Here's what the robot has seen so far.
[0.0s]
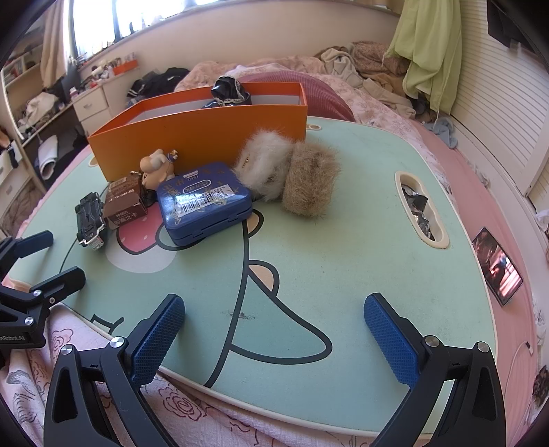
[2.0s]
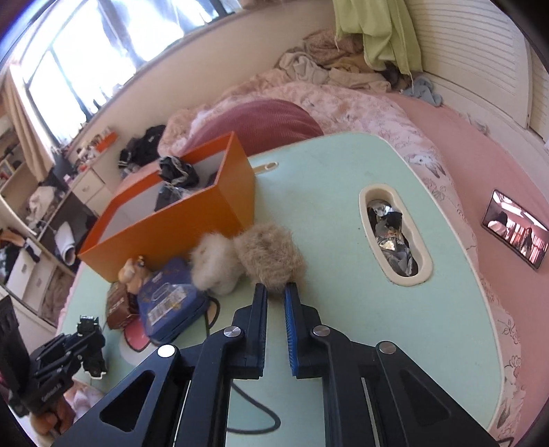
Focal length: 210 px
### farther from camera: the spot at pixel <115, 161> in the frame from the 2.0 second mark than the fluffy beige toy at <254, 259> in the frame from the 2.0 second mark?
yes

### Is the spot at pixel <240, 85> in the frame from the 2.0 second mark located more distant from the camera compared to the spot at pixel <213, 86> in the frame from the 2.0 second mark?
no

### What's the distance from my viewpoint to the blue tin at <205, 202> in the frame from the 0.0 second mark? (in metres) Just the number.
0.140

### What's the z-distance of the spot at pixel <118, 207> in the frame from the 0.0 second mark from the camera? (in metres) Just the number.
0.143

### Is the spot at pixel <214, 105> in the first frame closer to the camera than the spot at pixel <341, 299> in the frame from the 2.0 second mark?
no

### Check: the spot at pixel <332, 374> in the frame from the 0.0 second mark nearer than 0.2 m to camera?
yes

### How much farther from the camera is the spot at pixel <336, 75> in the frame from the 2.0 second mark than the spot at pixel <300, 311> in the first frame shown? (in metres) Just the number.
0.703

